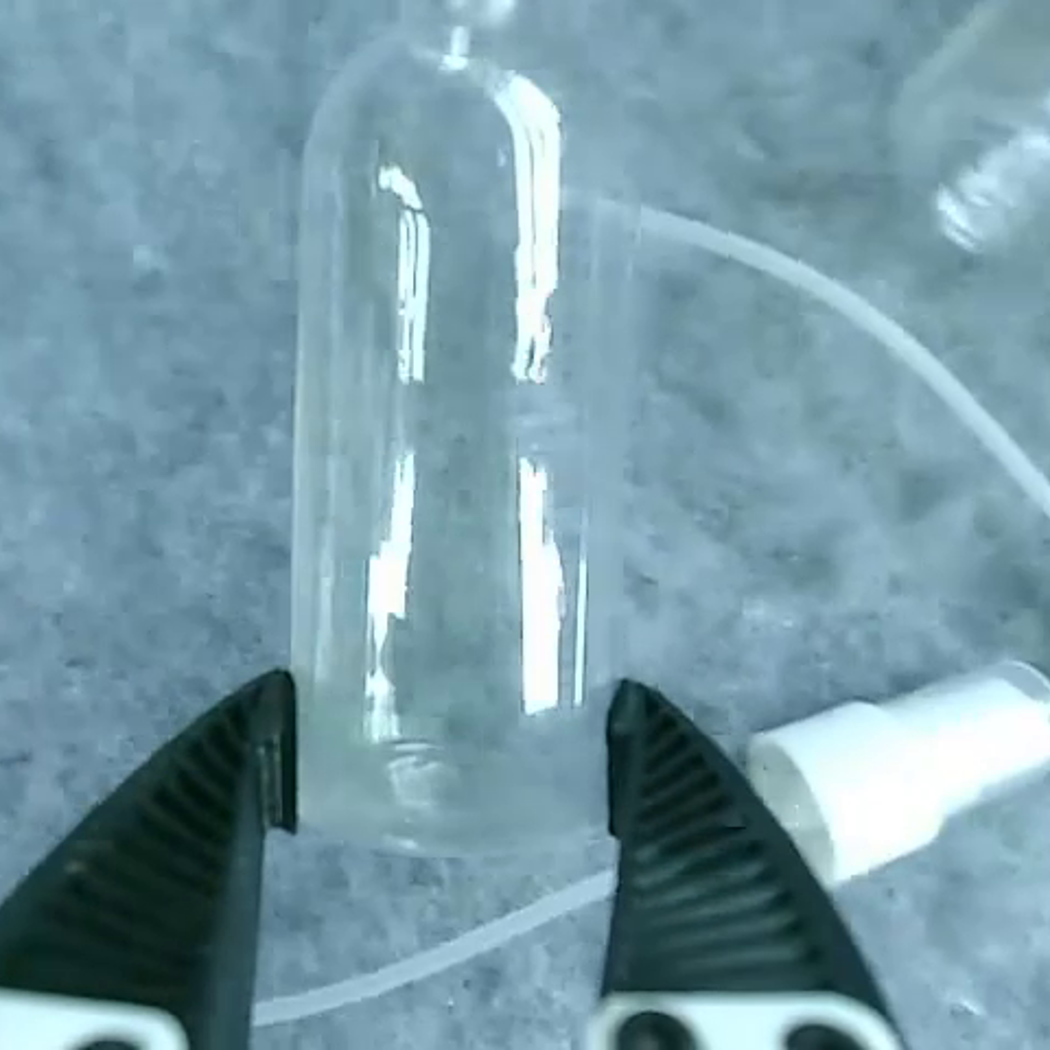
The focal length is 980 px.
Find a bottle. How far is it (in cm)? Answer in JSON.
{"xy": [464, 296], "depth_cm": 14.1}
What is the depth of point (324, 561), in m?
0.144
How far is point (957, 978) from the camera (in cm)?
15.1
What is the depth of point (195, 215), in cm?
15.0
